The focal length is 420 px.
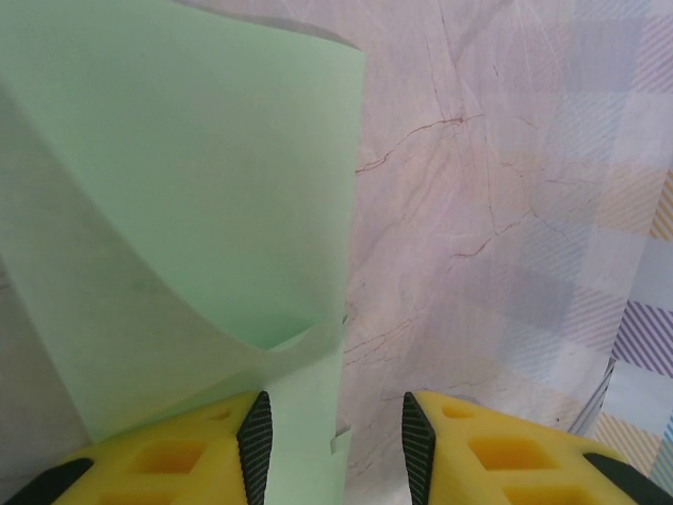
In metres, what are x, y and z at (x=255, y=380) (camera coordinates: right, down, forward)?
(-0.018, 0.028, 0.091)

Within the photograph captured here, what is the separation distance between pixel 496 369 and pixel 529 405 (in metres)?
0.10

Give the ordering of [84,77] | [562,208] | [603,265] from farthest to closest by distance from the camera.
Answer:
[603,265] > [562,208] > [84,77]

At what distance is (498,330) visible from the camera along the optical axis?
197 millimetres

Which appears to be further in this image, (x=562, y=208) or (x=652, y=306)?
(x=652, y=306)

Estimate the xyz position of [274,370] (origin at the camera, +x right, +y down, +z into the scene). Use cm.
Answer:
(-1.4, 2.7, 9.4)

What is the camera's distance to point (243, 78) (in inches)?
2.77

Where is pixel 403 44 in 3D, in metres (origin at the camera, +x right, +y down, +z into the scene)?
(0.015, -0.048, 0.097)

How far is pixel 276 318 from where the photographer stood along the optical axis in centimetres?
9.0

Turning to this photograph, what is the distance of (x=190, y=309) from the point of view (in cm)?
7.4

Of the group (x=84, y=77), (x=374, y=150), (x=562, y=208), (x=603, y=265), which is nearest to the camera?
(x=84, y=77)

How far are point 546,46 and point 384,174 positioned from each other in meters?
0.10

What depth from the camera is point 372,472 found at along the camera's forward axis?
14.2cm

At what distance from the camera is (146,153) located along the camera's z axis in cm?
6.2

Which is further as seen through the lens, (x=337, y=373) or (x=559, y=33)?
(x=559, y=33)

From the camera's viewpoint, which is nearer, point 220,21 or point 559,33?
point 220,21

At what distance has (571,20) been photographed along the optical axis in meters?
0.16

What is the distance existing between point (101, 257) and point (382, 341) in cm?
8.4

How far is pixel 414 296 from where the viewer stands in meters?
0.13

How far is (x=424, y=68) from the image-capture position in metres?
0.10

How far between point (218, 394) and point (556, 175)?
0.18m

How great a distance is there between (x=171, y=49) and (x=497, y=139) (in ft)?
0.38

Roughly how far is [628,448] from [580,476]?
689 mm
